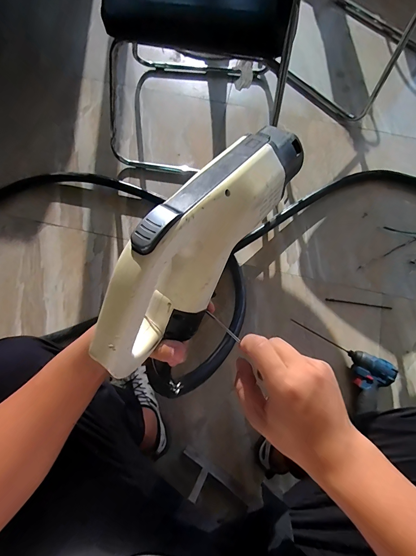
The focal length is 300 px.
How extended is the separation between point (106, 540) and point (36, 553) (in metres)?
0.082

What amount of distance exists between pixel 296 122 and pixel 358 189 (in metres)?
0.335

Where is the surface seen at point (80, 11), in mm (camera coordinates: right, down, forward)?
(-523, -1086, 1243)

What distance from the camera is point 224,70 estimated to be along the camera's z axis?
1.205 m

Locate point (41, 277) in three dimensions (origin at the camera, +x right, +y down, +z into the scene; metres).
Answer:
(-0.517, -0.002, 0.944)

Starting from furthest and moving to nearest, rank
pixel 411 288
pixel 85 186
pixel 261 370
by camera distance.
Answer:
1. pixel 85 186
2. pixel 411 288
3. pixel 261 370

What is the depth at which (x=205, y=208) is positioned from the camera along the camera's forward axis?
24.3cm

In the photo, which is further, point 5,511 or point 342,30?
point 342,30

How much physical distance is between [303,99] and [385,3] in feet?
2.799

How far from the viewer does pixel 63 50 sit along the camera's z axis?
1224 millimetres

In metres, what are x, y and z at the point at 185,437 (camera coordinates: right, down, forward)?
(-0.058, 0.418, 0.800)

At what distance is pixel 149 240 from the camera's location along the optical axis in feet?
0.705

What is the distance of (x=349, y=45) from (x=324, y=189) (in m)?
0.785

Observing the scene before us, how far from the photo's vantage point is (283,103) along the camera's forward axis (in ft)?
3.693

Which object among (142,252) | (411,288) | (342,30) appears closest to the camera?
(142,252)

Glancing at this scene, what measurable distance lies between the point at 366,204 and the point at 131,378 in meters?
0.922

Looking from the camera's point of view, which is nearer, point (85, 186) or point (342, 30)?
point (85, 186)

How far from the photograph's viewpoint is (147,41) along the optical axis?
0.694 metres

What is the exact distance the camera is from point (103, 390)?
46.1 cm

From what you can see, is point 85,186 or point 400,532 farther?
point 85,186

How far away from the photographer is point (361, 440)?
25.3cm

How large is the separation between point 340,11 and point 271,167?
64.88 inches

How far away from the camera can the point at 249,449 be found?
2.670 feet
